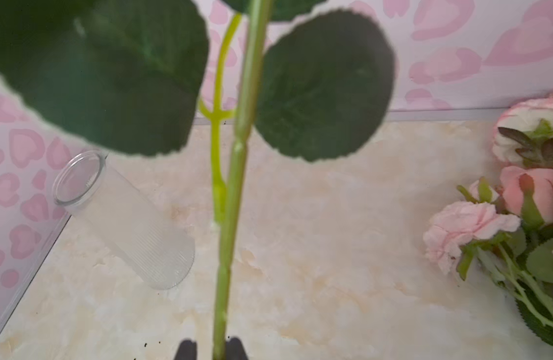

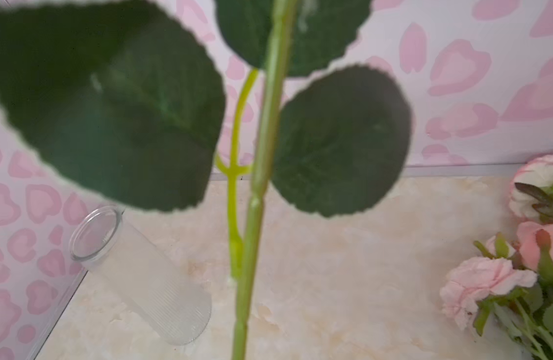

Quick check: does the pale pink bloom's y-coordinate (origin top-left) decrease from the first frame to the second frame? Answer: No
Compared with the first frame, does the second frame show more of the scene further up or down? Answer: Up
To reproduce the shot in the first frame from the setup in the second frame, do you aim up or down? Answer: Down
